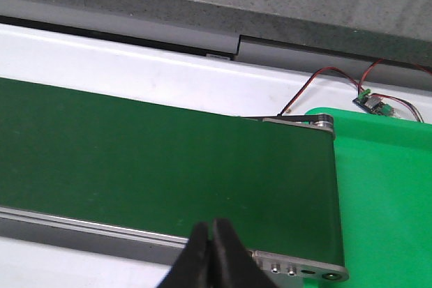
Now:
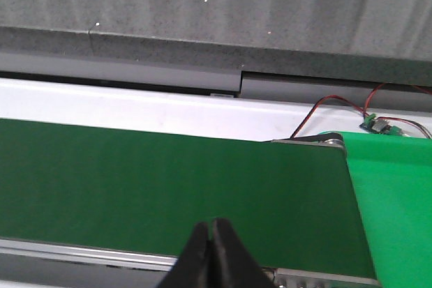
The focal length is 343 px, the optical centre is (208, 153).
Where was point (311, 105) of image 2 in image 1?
[308, 75]
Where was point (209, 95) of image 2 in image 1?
[204, 55]
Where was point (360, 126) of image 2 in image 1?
[353, 101]
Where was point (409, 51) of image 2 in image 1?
[412, 28]
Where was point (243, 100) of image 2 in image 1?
[239, 63]
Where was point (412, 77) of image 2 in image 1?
[412, 55]
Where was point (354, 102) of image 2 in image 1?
[351, 75]
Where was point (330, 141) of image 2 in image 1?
[320, 123]
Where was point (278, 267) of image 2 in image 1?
[256, 249]
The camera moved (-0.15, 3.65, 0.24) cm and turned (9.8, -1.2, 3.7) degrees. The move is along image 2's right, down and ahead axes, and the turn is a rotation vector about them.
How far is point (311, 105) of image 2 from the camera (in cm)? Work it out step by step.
Match in image 1: (308, 75)
Lens distortion: small
Without the rotation = (308, 75) rotated by (-9.8, 1.2, -3.7) degrees = (310, 128)
Parallax in y = 128 − 105 = 23 px
Pixels from centre = 128 − 153 = -25 px
Depth = (focal length × move down − pixels from centre × move ahead) ÷ parallax = (343 × 3.65 − (-25) × 0.24) ÷ 23 = (1251.95 − (-6)) ÷ 23 = 1257.95 ÷ 23 = 54.7 cm
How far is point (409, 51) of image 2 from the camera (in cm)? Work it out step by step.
Match in image 1: (412, 28)
Lens distortion: small
Without the rotation = (412, 28) rotated by (-9.8, 1.2, -3.7) degrees = (405, 78)
Parallax in y = 78 − 51 = 27 px
Pixels from centre = 78 − 153 = -75 px
Depth = (focal length × move down − pixels from centre × move ahead) ÷ parallax = (343 × 3.65 − (-75) × 0.24) ÷ 27 = (1251.95 − (-18)) ÷ 27 = 1269.95 ÷ 27 = 47.0 cm
